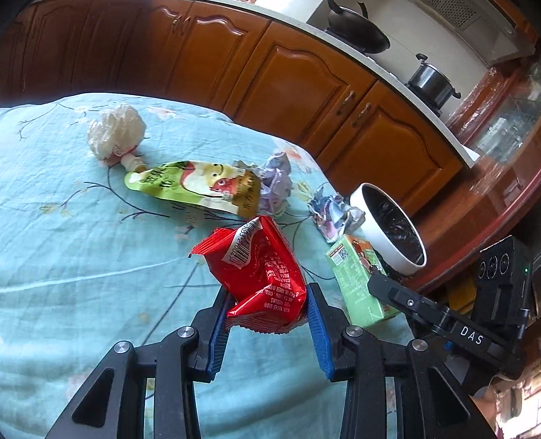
Can you tell how far the point at x=124, y=261 is from the camera? Tell me briefly. 158 millimeters, roughly.
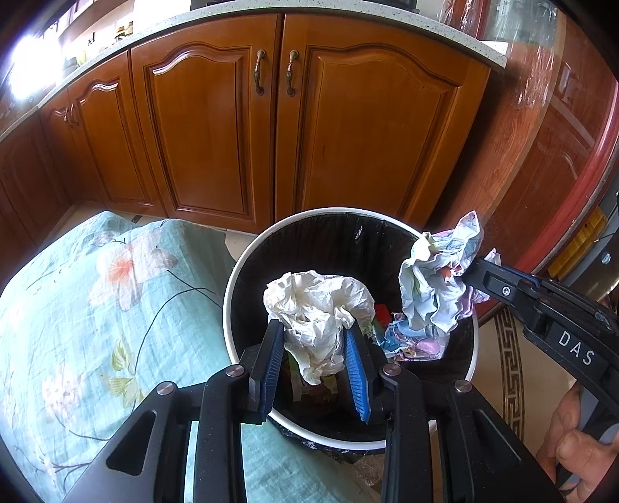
Can you tell how far the point at x=241, y=301 is from the camera? Tell me briefly. 164 millimeters, roughly.
